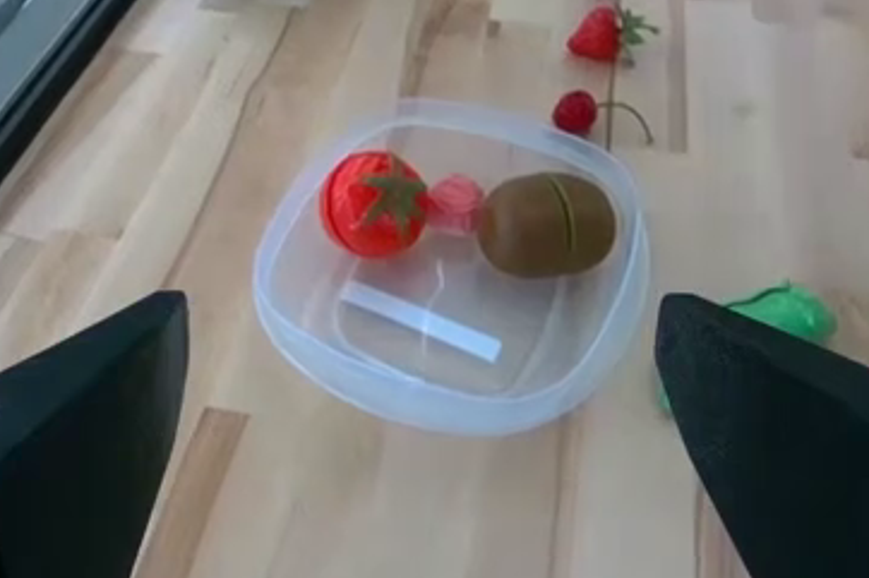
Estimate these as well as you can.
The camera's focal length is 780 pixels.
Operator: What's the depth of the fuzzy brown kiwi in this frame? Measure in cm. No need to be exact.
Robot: 37 centimetres
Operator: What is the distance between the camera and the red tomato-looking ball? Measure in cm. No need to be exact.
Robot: 38 centimetres
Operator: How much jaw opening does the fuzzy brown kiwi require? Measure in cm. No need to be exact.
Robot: 7 centimetres
